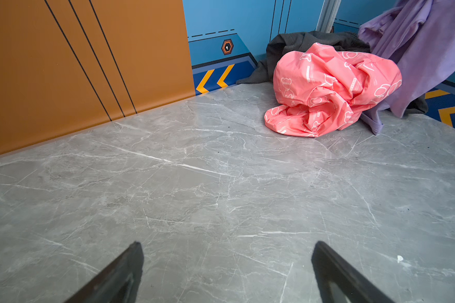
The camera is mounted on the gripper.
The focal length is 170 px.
What planar nudge makes the fingers point straight at the coral-pink cloth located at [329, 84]?

Right 22.1 cm / up 4.2 cm

What distance along the pointing axis separates the jaws from the coral-pink cloth?

33.6 cm

